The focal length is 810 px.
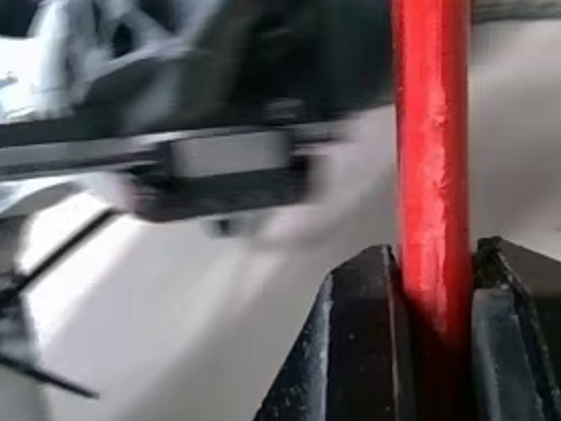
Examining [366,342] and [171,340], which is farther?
[171,340]

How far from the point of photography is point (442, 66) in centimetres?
7.6

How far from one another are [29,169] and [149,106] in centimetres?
2.5

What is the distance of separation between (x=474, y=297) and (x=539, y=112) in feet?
0.550

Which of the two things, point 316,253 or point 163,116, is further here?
point 316,253

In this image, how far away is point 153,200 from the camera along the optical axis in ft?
0.491

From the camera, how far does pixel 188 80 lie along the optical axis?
0.135m

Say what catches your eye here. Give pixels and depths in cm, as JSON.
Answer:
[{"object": "red handle", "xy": [429, 13], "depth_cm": 7.5}]

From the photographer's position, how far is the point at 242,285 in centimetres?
28.9

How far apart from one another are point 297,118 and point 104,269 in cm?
23.9

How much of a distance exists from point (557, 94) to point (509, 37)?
39 millimetres

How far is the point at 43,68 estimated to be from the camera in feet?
0.579

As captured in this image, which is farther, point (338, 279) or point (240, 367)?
point (240, 367)

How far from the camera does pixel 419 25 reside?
76 millimetres

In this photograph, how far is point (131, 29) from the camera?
0.143 m

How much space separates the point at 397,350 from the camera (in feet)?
0.238

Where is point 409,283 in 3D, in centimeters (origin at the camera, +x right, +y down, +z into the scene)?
(1.3, 0.7, 8.1)

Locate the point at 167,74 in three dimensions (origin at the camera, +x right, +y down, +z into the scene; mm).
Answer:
(-18, -23, 135)
